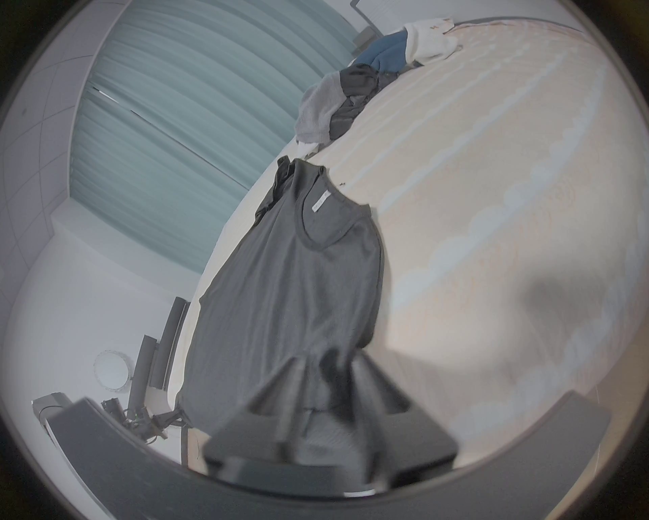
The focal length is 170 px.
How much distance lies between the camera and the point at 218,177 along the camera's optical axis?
4.830 ft

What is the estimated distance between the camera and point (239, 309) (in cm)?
25.7

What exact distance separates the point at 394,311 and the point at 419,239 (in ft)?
0.158

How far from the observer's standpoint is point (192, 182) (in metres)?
1.459

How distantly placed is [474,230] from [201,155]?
1.991m

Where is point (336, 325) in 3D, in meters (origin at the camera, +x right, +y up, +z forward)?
(0.008, -0.042, 0.109)

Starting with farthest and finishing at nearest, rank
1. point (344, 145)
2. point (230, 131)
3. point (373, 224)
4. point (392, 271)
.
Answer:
point (230, 131)
point (344, 145)
point (373, 224)
point (392, 271)

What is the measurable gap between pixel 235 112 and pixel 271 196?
4.770ft

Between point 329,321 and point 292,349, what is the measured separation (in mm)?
43

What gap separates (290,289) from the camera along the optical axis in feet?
0.591

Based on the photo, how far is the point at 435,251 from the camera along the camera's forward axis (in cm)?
9.3

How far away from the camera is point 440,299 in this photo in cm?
8.0

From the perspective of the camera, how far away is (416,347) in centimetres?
7.8

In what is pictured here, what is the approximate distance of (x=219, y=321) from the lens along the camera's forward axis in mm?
309

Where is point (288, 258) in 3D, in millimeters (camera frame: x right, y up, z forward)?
(-43, 2, 212)

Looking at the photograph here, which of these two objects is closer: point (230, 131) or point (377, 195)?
point (377, 195)

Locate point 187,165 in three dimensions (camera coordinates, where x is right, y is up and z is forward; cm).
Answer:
(-134.6, 93.6, 132.6)

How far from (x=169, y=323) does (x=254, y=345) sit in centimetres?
243.3

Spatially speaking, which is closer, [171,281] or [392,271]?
[392,271]

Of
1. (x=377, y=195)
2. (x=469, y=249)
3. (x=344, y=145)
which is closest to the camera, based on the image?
(x=469, y=249)

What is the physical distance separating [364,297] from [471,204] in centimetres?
9.0

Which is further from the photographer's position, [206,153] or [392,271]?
[206,153]

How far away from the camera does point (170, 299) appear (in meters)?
1.847
